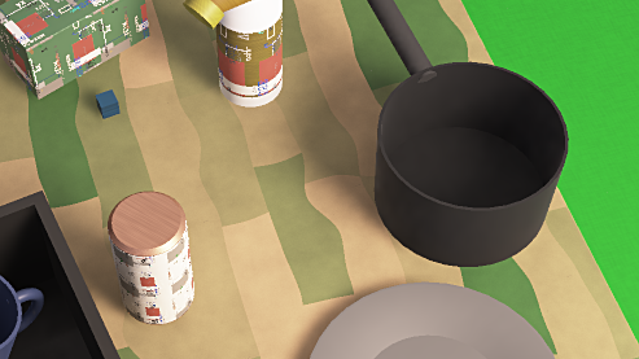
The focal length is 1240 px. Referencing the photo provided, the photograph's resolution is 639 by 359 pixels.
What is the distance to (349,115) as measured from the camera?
125.6 centimetres

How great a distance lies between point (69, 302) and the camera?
108.6 cm

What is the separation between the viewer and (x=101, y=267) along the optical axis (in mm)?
1143

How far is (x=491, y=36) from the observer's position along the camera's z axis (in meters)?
2.498

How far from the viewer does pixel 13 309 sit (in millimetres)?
984

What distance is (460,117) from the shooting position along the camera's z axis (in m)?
1.233

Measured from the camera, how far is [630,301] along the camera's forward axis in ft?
7.034

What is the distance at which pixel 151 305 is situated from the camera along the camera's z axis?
107.6cm

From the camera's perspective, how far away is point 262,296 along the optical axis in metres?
1.129

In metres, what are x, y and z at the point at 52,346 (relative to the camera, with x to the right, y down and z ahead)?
(-0.237, 0.149, 1.089)
